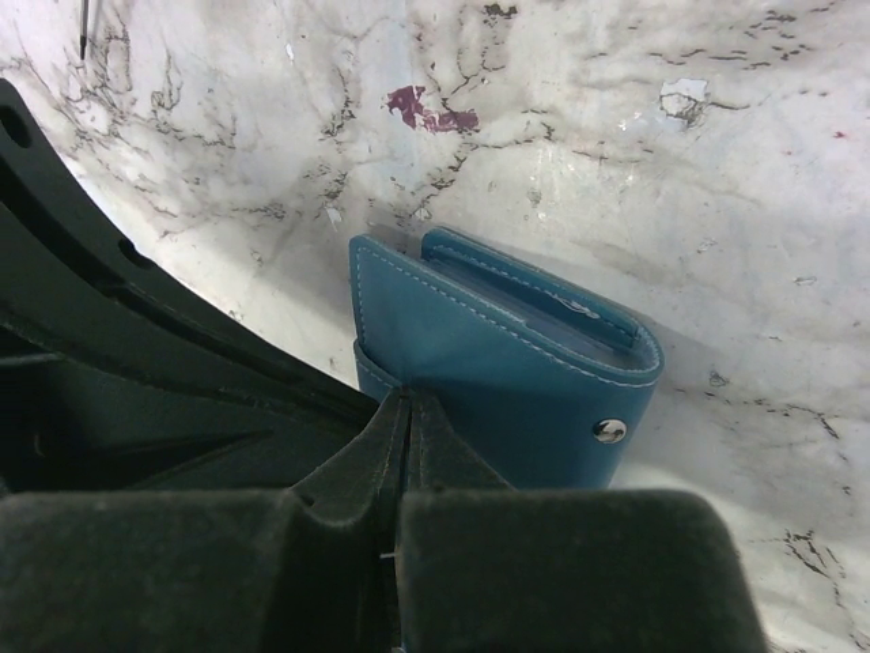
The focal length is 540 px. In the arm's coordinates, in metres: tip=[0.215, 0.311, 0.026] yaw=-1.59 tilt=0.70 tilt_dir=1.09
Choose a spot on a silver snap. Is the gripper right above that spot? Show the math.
Silver snap: at (608, 431)
Spot straight below the gripper: (455, 368)
Offset right in the picture ≈ 0.054 m
Offset up in the picture ≈ 0.019 m, ignoring height (the point only appears below the landing spot because of the viewpoint)
Picture right, in the arm's axes = (cos(yaw), sin(yaw)) = (cos(-1.59), sin(-1.59)) = (-0.019, -1.000)
Picture up, in the arm's axes = (-sin(yaw), cos(yaw)) = (1.000, -0.019)
Move = offset right × picture right + offset up × picture up = 0.054 × (-0.019, -1.000) + 0.019 × (1.000, -0.019) = (0.018, -0.054) m
Target = tip + move = (0.215, 0.311) + (0.018, -0.054) = (0.233, 0.257) m
Distance to move = √(0.018² + (-0.054)²) = 0.057 m
Lined up (within 0.02 m)? 0.057 ≥ 0.02, so no
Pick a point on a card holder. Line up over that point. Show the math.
Card holder: at (541, 373)
Spot straight below the gripper: (455, 368)
Offset right in the picture ≈ 0.037 m
Offset up in the picture ≈ 0.029 m
Picture right, in the arm's axes = (cos(yaw), sin(yaw)) = (cos(-1.59), sin(-1.59)) = (-0.019, -1.000)
Picture up, in the arm's axes = (-sin(yaw), cos(yaw)) = (1.000, -0.019)
Move = offset right × picture right + offset up × picture up = 0.037 × (-0.019, -1.000) + 0.029 × (1.000, -0.019) = (0.028, -0.038) m
Target = tip + move = (0.215, 0.311) + (0.028, -0.038) = (0.243, 0.273) m
Distance to move = √(0.028² + (-0.038)²) = 0.047 m
Lined up before moving (within 0.02 m)? 0.047 ≥ 0.02, so no
